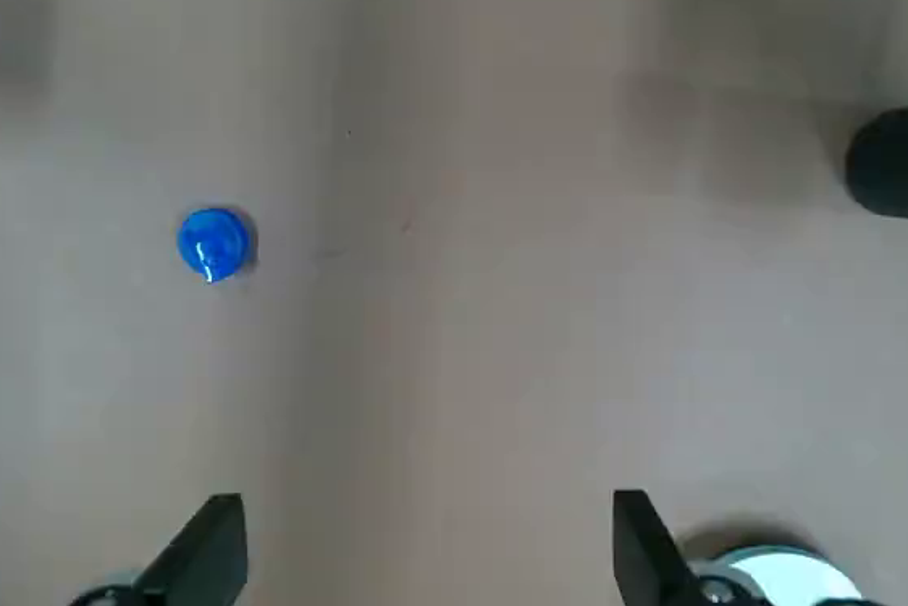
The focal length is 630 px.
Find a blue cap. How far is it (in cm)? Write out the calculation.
Position in the image: (214, 244)
Edge pixels: (189, 216), (240, 267)
Span in the image = √((240 − 189)² + (267 − 216)²) = 72 px
Physical span ≈ 6.3 cm
Distance = focal length × physical span / span in the image = 630 × 6.3 / 72 = 55.1 cm
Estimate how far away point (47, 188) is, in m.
0.582
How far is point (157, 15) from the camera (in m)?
0.557
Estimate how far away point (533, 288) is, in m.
0.577
